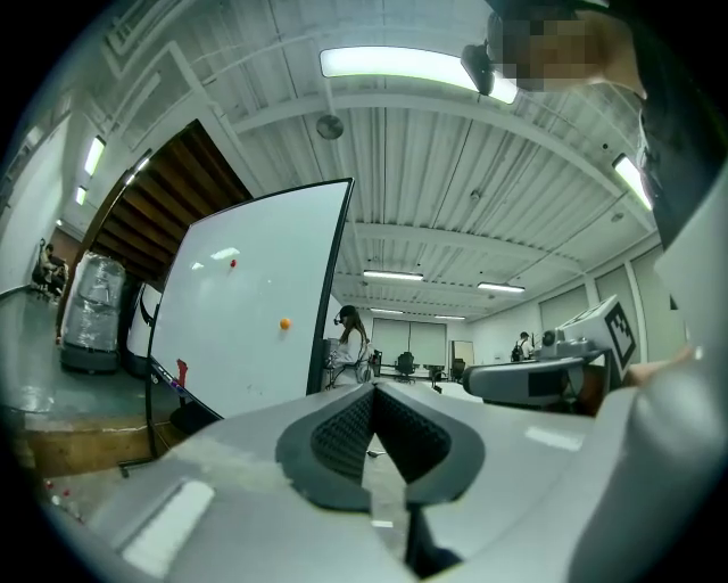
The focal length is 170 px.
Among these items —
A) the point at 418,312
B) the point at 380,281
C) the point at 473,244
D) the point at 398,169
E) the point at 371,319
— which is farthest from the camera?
the point at 371,319

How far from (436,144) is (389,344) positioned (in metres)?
4.986

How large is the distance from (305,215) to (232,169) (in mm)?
1967

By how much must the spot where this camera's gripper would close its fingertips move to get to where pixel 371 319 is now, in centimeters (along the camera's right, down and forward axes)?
(11.7, 76.5, 525.1)

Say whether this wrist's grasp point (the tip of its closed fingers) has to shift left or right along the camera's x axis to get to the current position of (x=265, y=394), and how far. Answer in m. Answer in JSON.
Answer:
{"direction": "left", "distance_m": 0.273}

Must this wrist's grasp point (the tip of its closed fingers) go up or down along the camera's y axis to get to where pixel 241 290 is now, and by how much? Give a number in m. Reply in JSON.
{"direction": "up", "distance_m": 0.062}

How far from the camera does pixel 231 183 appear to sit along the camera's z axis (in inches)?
59.23

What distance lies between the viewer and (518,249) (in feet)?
7.100

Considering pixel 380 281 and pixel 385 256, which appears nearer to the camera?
pixel 385 256

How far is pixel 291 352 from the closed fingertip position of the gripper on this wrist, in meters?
0.360

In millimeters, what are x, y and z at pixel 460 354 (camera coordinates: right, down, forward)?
(2992, 1979, 4988)

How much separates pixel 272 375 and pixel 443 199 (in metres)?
2.256

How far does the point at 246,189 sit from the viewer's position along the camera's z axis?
1.732 metres

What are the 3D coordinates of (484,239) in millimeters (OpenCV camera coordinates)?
(1738, -805, 2216)

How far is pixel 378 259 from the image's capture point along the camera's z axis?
332.1 cm

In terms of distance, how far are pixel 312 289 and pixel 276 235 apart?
272mm

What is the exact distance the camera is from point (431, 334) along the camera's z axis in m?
5.174

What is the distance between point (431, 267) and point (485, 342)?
3249mm

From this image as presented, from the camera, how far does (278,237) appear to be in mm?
531

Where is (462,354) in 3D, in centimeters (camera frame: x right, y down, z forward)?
(307.0, 198.3, 497.7)

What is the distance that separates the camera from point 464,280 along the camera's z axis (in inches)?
143.76

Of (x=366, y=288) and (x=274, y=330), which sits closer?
(x=274, y=330)

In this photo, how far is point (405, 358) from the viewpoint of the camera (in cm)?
550.5

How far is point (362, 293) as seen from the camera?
458.2 centimetres

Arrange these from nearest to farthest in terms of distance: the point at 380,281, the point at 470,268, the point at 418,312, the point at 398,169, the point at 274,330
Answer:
the point at 274,330 < the point at 398,169 < the point at 470,268 < the point at 380,281 < the point at 418,312

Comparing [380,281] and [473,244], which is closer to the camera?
[473,244]

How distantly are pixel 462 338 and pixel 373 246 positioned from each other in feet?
13.958
